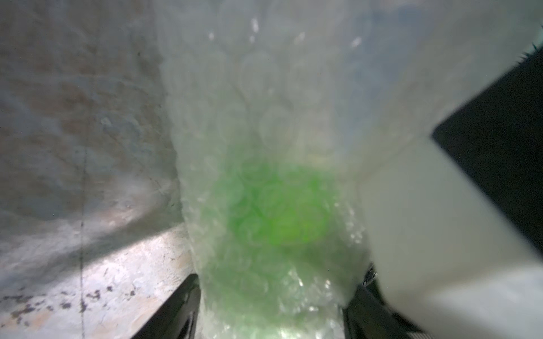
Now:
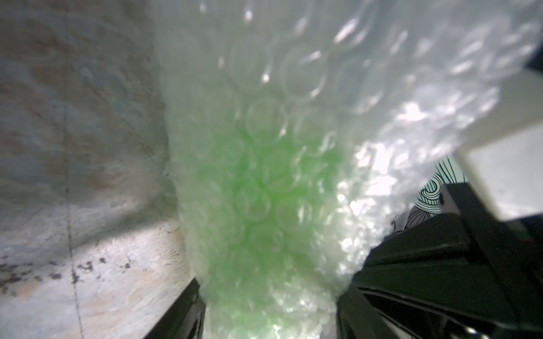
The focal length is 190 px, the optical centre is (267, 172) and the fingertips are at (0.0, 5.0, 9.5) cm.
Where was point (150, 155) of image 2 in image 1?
[158, 188]
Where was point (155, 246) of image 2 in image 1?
[159, 273]
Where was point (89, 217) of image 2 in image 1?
[100, 248]
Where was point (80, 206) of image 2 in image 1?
[92, 238]
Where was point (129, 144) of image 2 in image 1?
[139, 180]
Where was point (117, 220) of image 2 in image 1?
[125, 249]
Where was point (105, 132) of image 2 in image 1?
[119, 171]
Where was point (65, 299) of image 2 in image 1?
[73, 328]
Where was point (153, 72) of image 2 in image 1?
[163, 116]
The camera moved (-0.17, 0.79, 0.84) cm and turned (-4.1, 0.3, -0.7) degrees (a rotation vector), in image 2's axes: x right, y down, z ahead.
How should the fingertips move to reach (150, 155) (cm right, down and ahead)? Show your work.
In image 1: (158, 188)
Lens distortion: small, but non-square pixels can throw off triangulation
Estimated depth ≈ 9.3 cm
Right of the camera = (x - centre x) × depth / focal length = (150 - 267) × 9.3 / 190 = -5.7 cm
Down from the camera = (y - centre y) × depth / focal length = (155 - 172) × 9.3 / 190 = -0.8 cm
Offset = (right, down, depth) - fingertips = (-5.7, -0.8, 9.3) - (0.0, 5.0, 9.5) = (-5.7, -5.8, -0.2) cm
Between the fingers? no
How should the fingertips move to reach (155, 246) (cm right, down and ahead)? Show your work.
In image 1: (159, 273)
Lens distortion: small
Without the rotation = (159, 273) rotated by (4.1, -0.3, 0.7) degrees = (160, 255)
Shift in y = 255 - 246 = 9 px, too small to triangulate
Estimated depth ≈ 10.9 cm
Right of the camera ≈ -6.5 cm
Down from the camera ≈ 3.9 cm
Offset = (right, down, depth) - fingertips = (-6.5, 3.9, 10.9) - (0.0, 5.0, 9.5) = (-6.5, -1.1, 1.4) cm
Between the fingers? no
